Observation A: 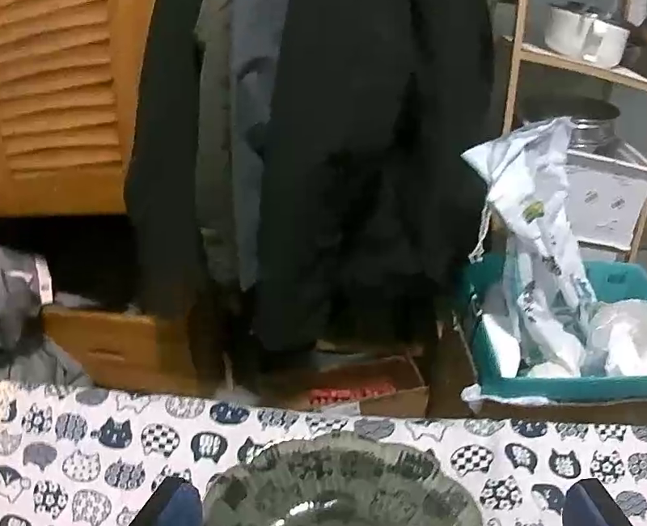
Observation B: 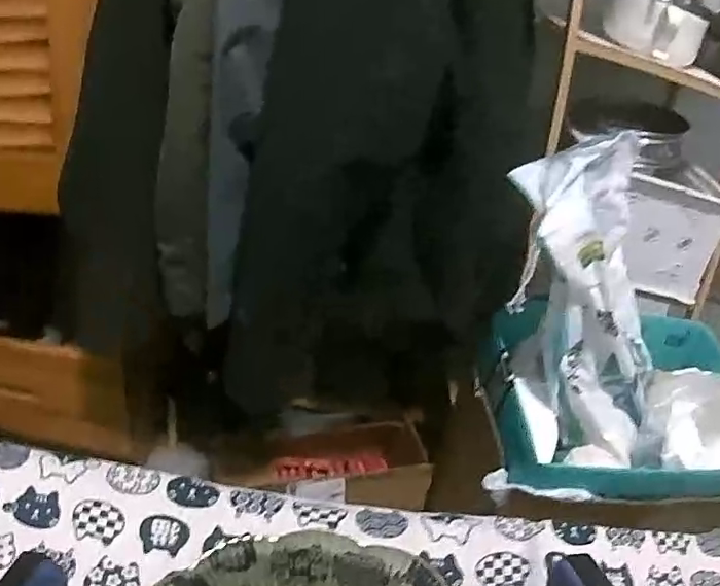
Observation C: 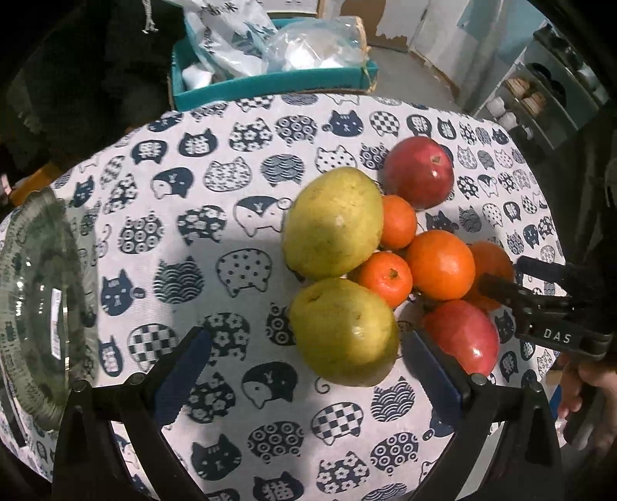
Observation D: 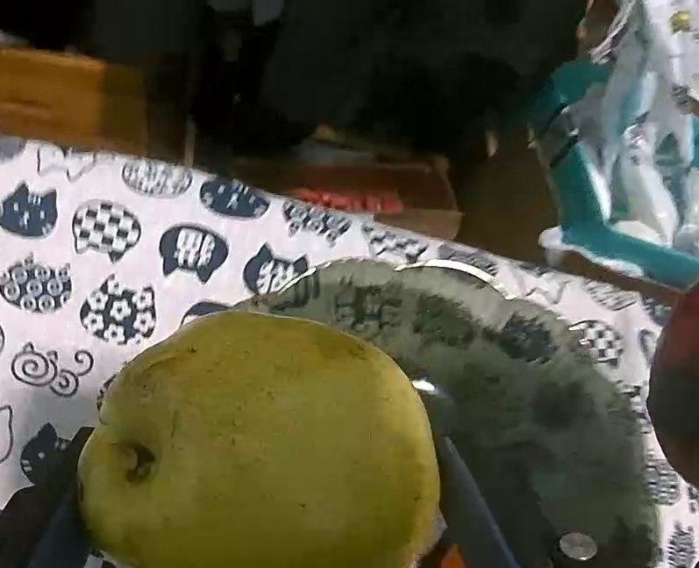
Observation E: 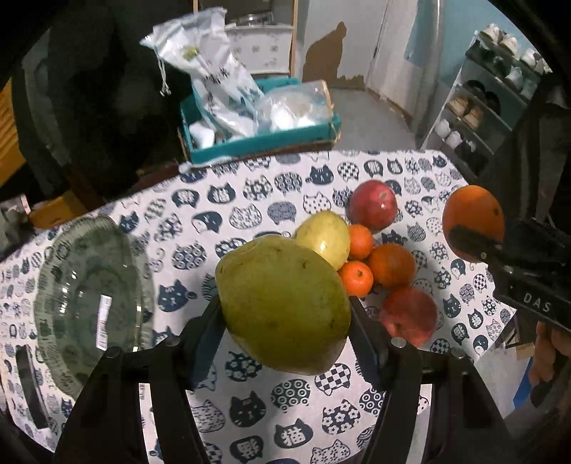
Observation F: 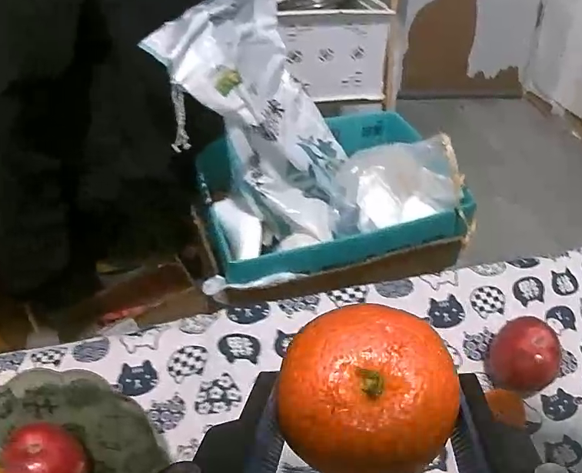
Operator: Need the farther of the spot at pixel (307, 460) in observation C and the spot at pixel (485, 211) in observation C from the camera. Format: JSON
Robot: {"value": "spot at pixel (485, 211) in observation C"}
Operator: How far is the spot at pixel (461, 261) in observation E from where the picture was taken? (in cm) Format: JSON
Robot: {"value_cm": 28.5}
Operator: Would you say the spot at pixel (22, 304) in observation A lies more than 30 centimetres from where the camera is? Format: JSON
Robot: {"value": true}
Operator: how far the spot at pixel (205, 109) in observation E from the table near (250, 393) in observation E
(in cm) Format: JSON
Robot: {"value_cm": 50.5}
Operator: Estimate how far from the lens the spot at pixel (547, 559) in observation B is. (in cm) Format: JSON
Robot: {"value_cm": 43.0}
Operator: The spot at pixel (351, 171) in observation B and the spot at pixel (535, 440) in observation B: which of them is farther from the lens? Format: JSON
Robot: {"value": "spot at pixel (535, 440) in observation B"}
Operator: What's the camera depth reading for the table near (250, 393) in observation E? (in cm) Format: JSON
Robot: {"value_cm": 17.5}
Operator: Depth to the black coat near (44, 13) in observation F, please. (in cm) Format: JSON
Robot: {"value_cm": 43.1}
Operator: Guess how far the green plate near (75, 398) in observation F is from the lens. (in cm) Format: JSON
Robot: {"value_cm": 38.4}
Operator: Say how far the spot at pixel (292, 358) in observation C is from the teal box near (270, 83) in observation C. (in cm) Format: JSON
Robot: {"value_cm": 35.8}
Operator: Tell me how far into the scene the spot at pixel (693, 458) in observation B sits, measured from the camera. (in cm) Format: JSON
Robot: {"value_cm": 61.8}
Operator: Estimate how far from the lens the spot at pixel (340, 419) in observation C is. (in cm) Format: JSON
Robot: {"value_cm": 14.9}
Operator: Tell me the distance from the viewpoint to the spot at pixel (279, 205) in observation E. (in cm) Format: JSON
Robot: {"value_cm": 29.9}
